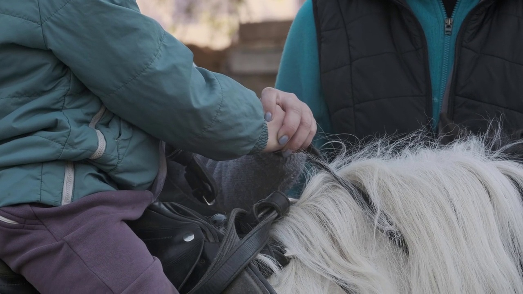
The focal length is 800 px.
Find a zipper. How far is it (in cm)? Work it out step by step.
Pixel: (98, 134)
Edges: (98, 158), (102, 105)
Size in the image = √((102 - 98)² + (158 - 105)²) = 53 px
Actual size ≈ 7.7 cm
Depth = focal length · actual size / size in the image = 800 · 7.7 / 53 = 116.2 cm
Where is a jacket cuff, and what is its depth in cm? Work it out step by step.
Pixel: (261, 141)
Edges: (255, 154), (266, 122)
Size in the image = √((266 - 255)² + (154 - 122)²) = 34 px
Actual size ≈ 5.2 cm
Depth = focal length · actual size / size in the image = 800 · 5.2 / 34 = 122.4 cm
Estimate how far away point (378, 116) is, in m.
1.603
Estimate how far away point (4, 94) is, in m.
1.116
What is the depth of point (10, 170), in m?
1.113
